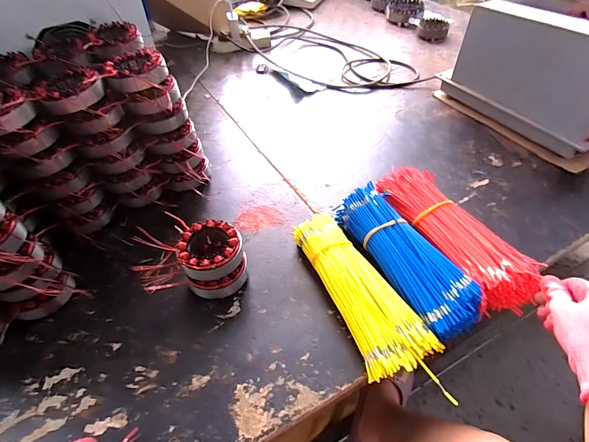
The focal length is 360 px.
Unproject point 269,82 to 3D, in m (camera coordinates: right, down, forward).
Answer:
(-0.067, -0.353, 0.923)

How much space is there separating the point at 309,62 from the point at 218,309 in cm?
76.6

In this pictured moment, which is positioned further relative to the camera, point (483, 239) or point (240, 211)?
point (240, 211)

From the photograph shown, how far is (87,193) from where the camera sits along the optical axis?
55.5 centimetres

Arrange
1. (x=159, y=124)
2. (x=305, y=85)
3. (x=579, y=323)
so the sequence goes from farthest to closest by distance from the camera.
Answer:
(x=305, y=85) > (x=159, y=124) > (x=579, y=323)

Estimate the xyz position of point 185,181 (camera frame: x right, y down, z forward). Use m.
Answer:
(-0.196, -0.070, 0.633)

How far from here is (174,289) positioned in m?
0.51

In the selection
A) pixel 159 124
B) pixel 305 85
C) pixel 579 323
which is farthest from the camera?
pixel 305 85

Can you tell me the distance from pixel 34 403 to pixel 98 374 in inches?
2.93

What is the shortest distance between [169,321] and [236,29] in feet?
2.86

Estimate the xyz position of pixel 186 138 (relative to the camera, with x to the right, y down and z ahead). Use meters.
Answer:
(-0.185, -0.139, 0.603)

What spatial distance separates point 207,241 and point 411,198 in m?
0.32

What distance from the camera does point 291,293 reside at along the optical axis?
503mm

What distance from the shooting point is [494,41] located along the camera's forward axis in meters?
0.72

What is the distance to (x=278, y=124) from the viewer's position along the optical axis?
0.80m

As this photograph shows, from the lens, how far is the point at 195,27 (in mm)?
989

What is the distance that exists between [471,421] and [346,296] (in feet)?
2.26

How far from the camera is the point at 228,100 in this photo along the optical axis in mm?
873

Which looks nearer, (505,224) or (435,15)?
(505,224)

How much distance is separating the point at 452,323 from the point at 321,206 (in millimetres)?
278

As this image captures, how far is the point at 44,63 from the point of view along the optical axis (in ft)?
1.79

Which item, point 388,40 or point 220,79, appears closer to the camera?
point 220,79

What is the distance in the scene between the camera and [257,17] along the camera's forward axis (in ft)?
4.03
